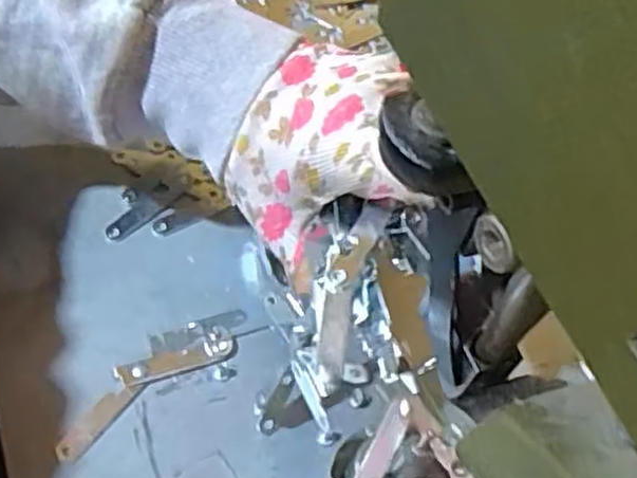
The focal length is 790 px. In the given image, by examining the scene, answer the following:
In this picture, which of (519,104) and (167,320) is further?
(167,320)

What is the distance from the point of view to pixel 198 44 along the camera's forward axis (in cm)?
31.2

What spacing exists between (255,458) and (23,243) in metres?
0.152

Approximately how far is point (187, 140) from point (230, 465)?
13.9 centimetres

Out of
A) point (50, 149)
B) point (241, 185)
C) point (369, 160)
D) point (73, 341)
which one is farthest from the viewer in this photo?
point (50, 149)

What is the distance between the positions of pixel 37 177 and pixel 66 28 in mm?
125

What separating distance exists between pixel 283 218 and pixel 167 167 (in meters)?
0.120

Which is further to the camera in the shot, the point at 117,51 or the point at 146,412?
the point at 146,412

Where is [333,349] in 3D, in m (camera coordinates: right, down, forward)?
(0.005, 0.039, 0.278)

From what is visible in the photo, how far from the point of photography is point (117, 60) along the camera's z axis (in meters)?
0.304

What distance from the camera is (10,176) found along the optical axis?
1.303ft

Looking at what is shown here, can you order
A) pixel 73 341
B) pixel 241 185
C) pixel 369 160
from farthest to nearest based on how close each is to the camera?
pixel 73 341
pixel 241 185
pixel 369 160

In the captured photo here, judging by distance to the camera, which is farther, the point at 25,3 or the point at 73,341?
the point at 73,341

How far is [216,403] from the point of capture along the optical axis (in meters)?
0.351

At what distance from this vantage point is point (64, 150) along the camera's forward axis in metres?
0.412

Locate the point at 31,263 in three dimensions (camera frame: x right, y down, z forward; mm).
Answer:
(-137, 12, 372)

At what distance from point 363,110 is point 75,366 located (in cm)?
17.2

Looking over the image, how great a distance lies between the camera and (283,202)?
30.8 cm

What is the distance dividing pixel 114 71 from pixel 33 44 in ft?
0.127

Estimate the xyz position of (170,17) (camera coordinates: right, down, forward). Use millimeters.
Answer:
(-59, -88, 311)

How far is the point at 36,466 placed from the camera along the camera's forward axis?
32.2cm

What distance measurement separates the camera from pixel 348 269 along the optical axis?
0.946 ft

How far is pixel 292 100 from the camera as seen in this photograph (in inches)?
11.77
